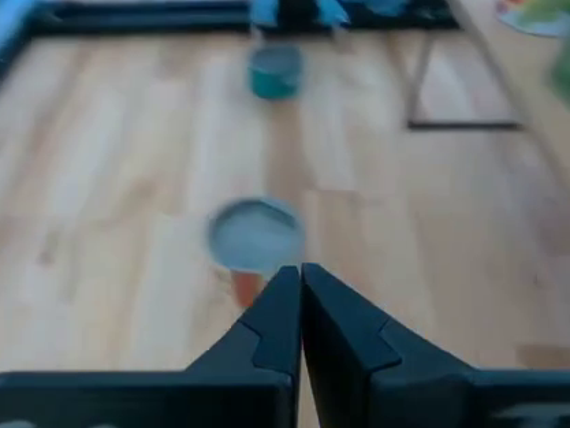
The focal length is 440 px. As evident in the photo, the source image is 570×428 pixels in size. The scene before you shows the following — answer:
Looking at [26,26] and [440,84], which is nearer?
[440,84]

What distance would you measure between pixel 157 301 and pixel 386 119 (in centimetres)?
29.7

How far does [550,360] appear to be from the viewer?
0.308 meters

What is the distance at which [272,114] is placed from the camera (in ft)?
1.561

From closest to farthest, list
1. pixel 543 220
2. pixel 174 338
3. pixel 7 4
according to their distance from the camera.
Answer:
pixel 174 338
pixel 543 220
pixel 7 4

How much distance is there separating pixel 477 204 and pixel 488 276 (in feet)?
0.245

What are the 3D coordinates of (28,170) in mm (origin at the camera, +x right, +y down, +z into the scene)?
(-250, -42, 412)

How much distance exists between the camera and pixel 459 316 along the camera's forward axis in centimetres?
32.7

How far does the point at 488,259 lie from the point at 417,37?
350 millimetres

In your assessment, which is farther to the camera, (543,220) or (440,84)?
(440,84)

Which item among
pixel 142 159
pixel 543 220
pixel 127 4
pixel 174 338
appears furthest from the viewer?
pixel 127 4

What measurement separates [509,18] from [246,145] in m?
0.243

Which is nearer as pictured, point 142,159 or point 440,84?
point 142,159

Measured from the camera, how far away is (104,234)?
0.364 m

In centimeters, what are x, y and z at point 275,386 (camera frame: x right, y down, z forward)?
(-0.1, 1.4, 3.6)

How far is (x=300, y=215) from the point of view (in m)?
0.383

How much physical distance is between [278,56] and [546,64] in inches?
11.56

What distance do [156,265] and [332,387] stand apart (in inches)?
11.40

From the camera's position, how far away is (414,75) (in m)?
0.527

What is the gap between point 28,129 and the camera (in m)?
0.452

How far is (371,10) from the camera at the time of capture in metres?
0.596

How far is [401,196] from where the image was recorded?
0.400 metres

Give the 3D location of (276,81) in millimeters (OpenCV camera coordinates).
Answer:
(-10, -144, 478)
